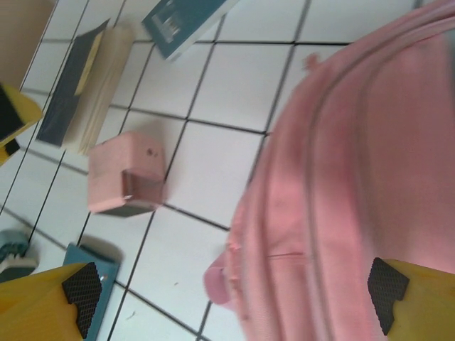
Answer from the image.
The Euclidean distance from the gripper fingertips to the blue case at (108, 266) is 26.1 cm.
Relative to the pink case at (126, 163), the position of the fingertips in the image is lower.
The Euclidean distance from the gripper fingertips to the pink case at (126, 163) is 21.0 cm.
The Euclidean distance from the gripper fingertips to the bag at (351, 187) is 11.0 cm.
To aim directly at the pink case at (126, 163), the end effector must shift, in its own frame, down.
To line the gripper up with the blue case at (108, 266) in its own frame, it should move 13.3 cm to the left and 15.6 cm down.
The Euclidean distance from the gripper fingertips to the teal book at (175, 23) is 34.8 cm.
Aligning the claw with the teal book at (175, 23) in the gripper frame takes 6.8 cm to the left and 8.5 cm up.
